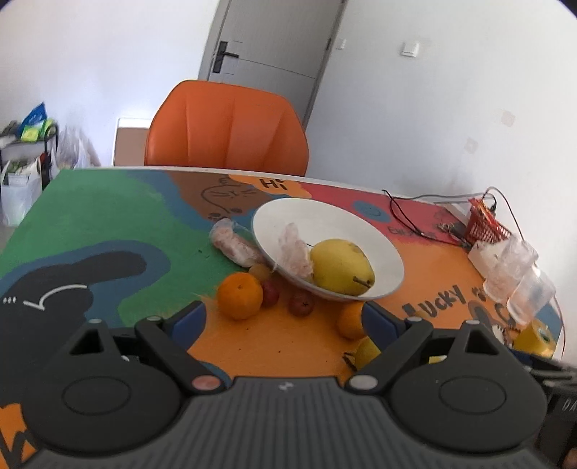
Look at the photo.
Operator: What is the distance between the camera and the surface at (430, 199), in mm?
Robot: 1012 mm
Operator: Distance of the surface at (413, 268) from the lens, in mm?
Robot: 411 mm
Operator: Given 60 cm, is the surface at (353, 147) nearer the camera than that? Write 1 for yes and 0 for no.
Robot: 0
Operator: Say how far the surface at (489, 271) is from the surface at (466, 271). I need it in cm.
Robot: 6.0 cm
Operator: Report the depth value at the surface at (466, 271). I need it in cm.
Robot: 46.9 cm
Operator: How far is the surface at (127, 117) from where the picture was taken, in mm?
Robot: 1452 mm
